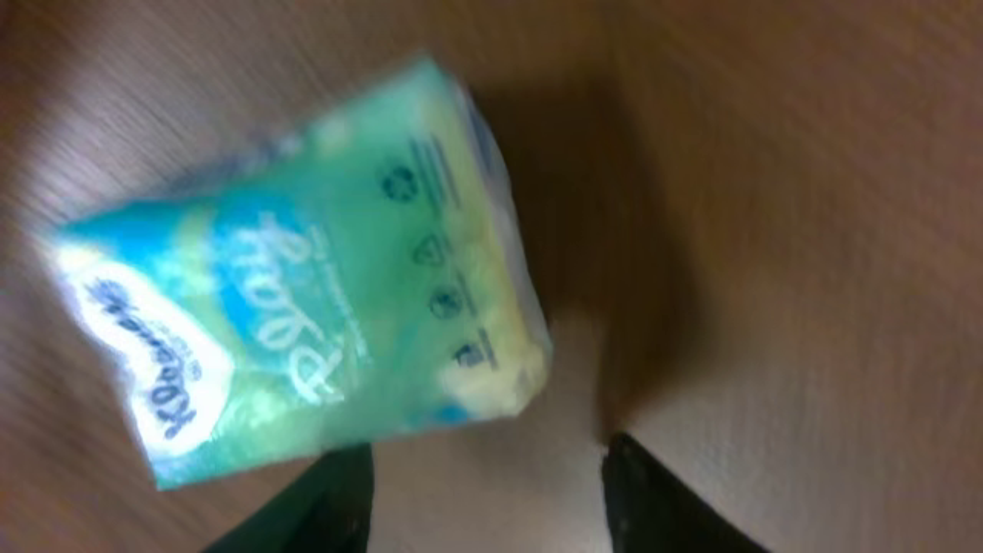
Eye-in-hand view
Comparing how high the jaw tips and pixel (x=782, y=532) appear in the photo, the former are higher.
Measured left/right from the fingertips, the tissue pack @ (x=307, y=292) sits 0.026 m left.
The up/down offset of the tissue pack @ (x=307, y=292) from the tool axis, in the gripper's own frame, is 0.039 m up.
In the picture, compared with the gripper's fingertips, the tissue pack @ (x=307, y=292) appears higher.
